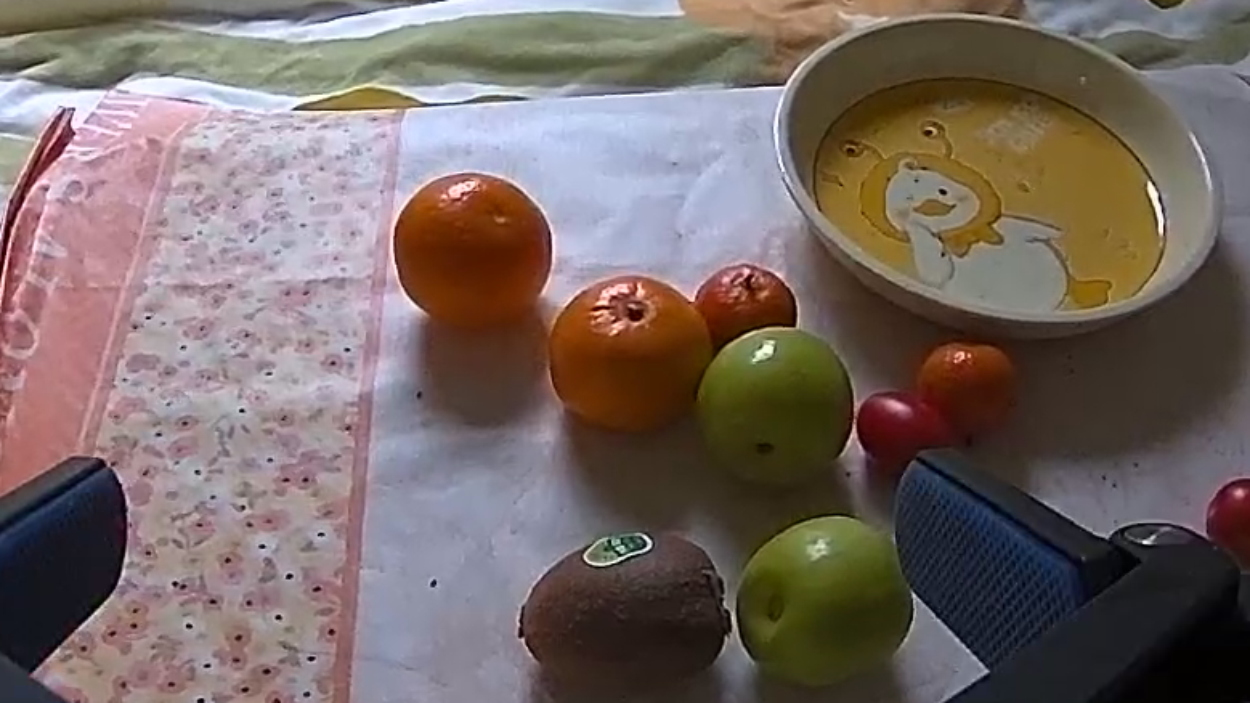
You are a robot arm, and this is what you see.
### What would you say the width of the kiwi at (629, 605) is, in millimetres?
About 62 millimetres.

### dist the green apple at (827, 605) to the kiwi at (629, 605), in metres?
The distance is about 0.058 metres.

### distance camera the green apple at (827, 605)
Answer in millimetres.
Close to 325 millimetres.

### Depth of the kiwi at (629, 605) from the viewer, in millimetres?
Looks like 339 millimetres.

